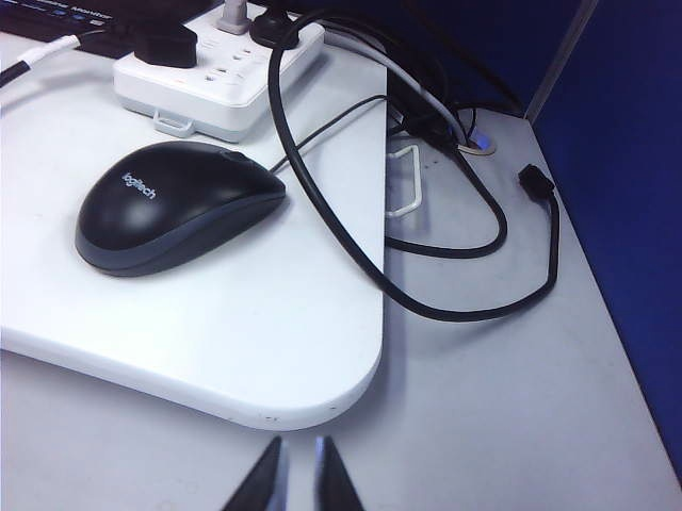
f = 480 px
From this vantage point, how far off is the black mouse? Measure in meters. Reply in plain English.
The black mouse has a depth from the camera of 0.216 m.
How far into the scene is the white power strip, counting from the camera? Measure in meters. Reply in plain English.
The camera is separated from the white power strip by 0.332 m.
